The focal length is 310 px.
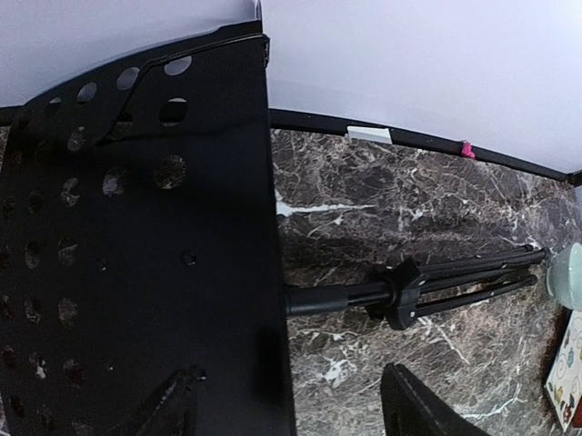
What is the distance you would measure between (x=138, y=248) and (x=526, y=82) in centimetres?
42.0

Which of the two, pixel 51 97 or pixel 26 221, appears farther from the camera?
pixel 51 97

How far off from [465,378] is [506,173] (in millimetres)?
325

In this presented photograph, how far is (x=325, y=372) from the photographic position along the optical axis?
0.264 meters

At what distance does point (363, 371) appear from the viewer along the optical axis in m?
0.274

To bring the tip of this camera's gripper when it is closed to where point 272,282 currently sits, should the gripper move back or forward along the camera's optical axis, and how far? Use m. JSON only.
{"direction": "forward", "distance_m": 0.059}

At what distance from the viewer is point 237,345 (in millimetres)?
148

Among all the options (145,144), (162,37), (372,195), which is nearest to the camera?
(145,144)

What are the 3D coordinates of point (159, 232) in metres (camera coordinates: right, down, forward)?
(-0.072, 0.008, 0.173)

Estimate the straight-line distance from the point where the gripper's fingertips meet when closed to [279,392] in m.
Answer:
0.054

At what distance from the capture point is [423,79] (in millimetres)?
283

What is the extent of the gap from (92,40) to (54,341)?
23.8 cm

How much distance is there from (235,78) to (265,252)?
0.368ft

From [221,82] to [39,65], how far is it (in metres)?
0.194

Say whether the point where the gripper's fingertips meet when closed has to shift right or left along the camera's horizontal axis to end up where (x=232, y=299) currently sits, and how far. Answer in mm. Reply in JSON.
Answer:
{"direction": "left", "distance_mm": 29}

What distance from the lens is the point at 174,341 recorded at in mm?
157

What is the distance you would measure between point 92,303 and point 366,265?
24.4cm

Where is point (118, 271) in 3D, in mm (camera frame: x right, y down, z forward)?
(-101, 32, 172)

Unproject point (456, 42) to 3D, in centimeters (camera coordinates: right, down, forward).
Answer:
(15.9, -16.3, 22.5)

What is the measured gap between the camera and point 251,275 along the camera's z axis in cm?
15.5

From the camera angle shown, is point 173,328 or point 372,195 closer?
point 173,328

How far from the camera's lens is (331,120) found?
0.346 metres

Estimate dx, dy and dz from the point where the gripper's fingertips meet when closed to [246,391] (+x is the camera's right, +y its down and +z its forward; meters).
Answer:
(-0.021, 0.033, 0.049)

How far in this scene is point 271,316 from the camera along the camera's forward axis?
0.147 meters

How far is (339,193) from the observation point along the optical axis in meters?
0.311

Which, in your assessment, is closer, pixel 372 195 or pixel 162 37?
pixel 162 37

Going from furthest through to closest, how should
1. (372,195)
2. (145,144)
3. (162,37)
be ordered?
(372,195) → (162,37) → (145,144)
